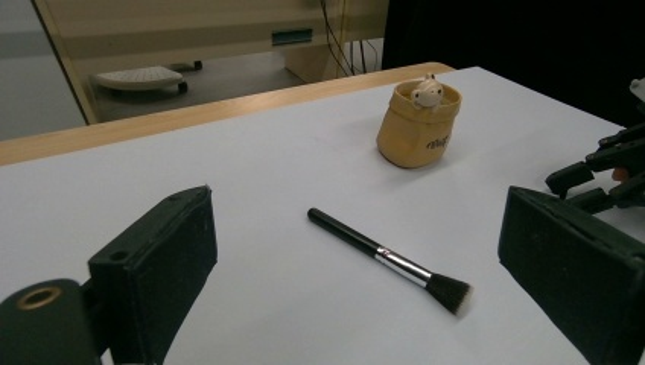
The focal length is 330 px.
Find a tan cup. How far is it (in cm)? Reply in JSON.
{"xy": [413, 139], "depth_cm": 35.6}
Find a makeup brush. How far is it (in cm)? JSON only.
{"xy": [451, 291], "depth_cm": 24.1}
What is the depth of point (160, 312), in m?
0.068
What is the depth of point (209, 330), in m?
0.220
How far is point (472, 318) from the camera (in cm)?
24.0
